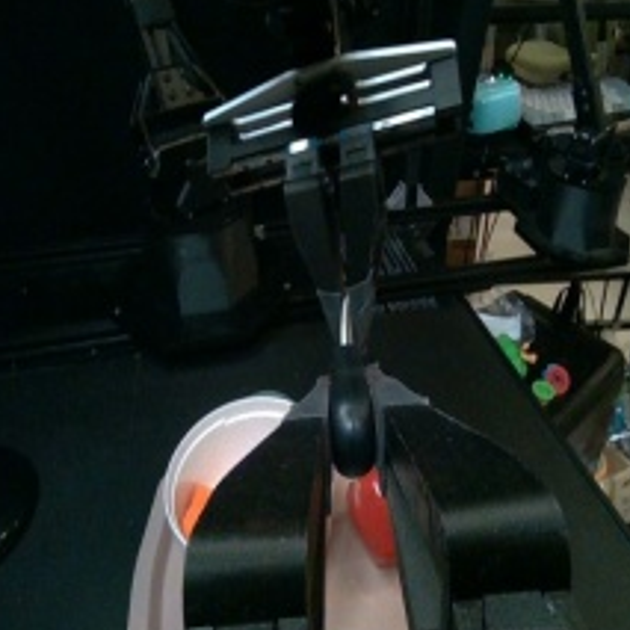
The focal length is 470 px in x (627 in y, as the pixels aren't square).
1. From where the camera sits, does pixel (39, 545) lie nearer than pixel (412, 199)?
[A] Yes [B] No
A
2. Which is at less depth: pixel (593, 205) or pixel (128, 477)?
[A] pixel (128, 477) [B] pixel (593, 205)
A
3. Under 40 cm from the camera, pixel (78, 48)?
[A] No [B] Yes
A
